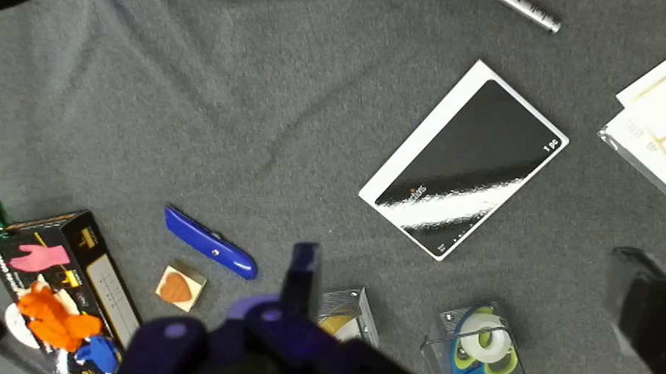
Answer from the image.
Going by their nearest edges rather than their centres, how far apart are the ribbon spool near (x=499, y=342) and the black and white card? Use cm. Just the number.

7.1

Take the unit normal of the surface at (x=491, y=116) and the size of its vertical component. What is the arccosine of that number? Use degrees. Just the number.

1

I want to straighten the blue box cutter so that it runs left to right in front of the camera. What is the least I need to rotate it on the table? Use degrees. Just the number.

29

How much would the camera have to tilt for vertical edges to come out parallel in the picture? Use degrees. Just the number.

64

